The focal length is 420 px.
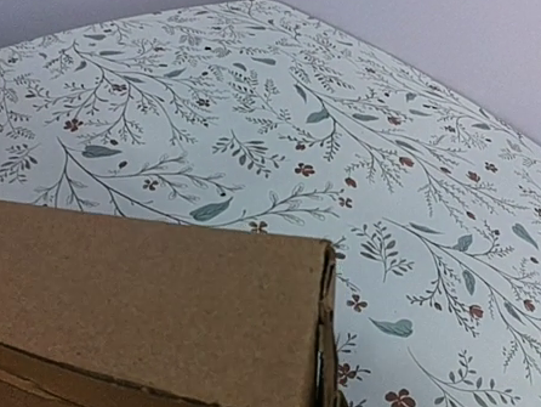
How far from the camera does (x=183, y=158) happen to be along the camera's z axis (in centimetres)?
32.5

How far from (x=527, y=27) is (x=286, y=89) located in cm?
32.3

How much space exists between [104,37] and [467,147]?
46.6 centimetres

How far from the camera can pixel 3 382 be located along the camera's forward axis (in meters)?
0.14

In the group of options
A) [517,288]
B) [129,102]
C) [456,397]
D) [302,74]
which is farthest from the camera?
[302,74]

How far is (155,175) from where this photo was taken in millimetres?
306

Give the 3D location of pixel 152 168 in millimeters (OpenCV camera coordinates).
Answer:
(-92, -27, 311)

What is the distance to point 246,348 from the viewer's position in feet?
0.22

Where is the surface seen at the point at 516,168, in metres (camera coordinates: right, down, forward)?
(0.274, -0.039, 0.406)

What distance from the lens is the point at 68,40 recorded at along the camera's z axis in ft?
1.52

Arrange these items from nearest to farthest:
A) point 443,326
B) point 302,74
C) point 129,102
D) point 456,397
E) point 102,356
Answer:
point 102,356
point 456,397
point 443,326
point 129,102
point 302,74

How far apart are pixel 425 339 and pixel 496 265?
106 mm

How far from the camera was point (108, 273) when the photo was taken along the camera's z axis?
83 mm

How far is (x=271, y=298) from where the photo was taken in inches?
3.04

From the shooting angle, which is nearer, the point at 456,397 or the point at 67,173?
the point at 456,397

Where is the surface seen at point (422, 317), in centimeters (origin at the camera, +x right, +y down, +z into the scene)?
(9.6, 7.4, 24.6)

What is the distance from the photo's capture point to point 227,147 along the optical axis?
344 millimetres

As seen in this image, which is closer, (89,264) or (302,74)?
(89,264)

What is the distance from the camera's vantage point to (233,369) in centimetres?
6.3

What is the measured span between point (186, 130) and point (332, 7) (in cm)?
41.6

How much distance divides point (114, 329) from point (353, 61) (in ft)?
1.75

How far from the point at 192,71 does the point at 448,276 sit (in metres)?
0.33

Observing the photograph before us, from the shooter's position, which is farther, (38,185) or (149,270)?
(38,185)
